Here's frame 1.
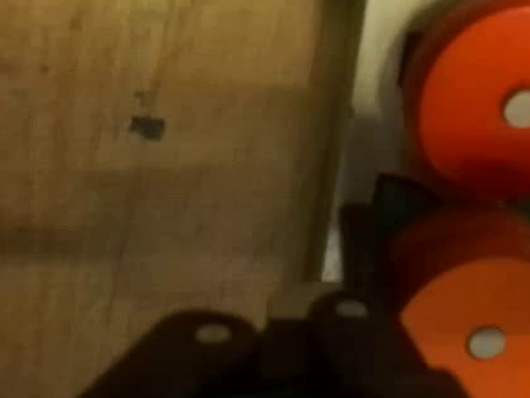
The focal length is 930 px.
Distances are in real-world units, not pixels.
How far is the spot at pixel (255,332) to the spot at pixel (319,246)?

About 6.1 cm, straight-line.

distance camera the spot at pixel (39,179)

17.7 cm, roughly.

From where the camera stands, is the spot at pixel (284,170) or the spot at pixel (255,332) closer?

That's the spot at pixel (255,332).

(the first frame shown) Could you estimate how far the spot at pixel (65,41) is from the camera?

Roughly 16.5 cm from the viewpoint.

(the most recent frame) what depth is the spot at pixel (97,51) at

Around 16.6 cm.

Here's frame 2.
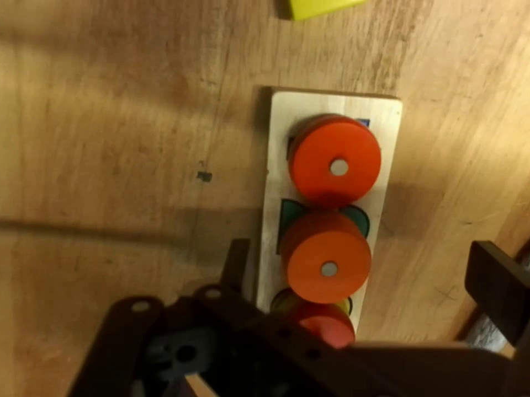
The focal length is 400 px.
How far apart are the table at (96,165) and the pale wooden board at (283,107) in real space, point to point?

Best guess: 8.3 cm.

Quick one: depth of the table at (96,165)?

The camera is 17.5 cm from the table at (96,165).

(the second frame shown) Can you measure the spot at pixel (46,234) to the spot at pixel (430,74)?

Roughly 18.1 cm.

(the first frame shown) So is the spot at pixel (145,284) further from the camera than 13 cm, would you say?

Yep

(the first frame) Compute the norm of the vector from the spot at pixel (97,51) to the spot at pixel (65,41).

~0.6 cm

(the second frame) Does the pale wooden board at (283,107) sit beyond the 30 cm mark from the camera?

Nope

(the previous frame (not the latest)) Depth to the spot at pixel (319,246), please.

It's roughly 18.2 cm from the lens.

